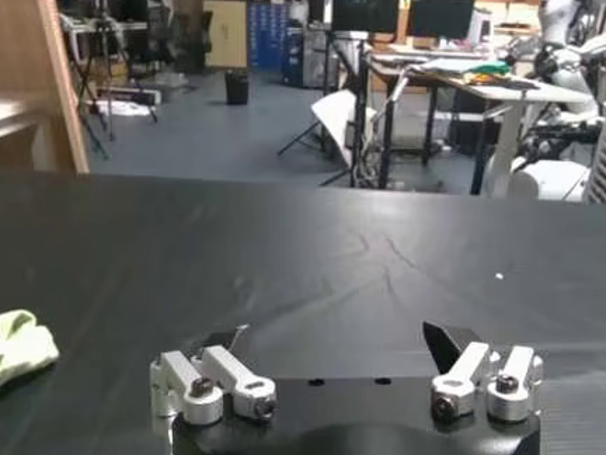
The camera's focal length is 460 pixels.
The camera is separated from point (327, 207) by 56.3 centimetres.
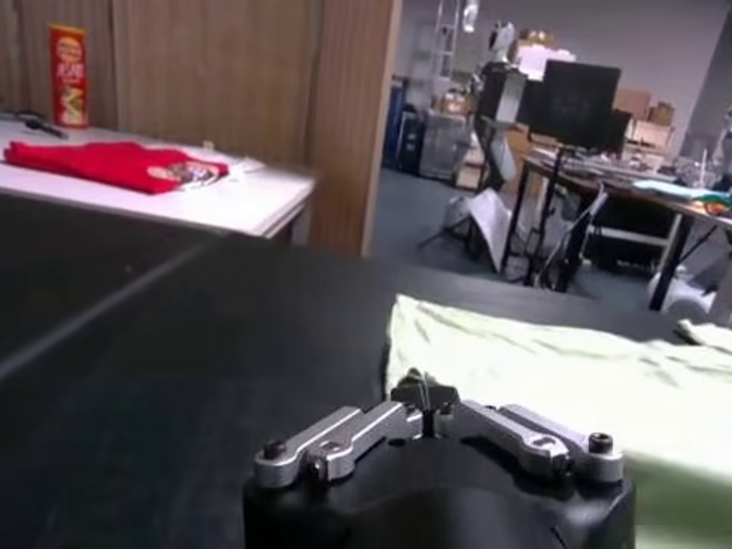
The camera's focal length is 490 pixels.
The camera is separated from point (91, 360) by 33.9 centimetres.
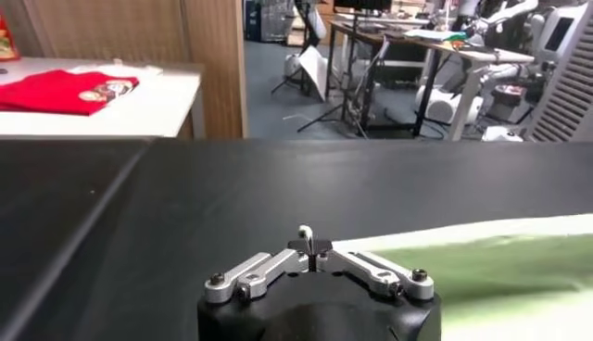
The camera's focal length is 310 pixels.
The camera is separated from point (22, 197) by 38.3 centimetres.
